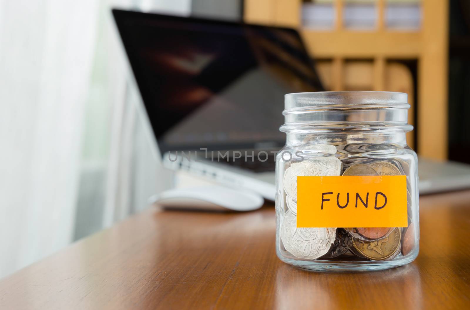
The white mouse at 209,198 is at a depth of fifty centimetres.
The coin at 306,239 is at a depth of thirty-two centimetres.
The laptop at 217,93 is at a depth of seventy-one centimetres.
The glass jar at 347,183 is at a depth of thirty-three centimetres.
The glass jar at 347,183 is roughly eight centimetres across.
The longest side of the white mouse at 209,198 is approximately ten centimetres.
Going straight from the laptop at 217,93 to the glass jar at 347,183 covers forty centimetres.
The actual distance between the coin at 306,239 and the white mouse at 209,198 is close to eighteen centimetres.
